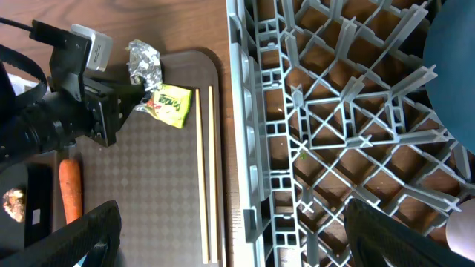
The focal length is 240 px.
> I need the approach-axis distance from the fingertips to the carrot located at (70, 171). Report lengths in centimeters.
approx. 24.7cm
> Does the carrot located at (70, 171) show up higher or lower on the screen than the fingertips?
higher
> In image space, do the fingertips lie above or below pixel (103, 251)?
above
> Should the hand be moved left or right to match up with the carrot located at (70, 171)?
left
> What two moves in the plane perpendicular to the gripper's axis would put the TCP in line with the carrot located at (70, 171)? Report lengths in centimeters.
26.5cm to the left, then 14.4cm down
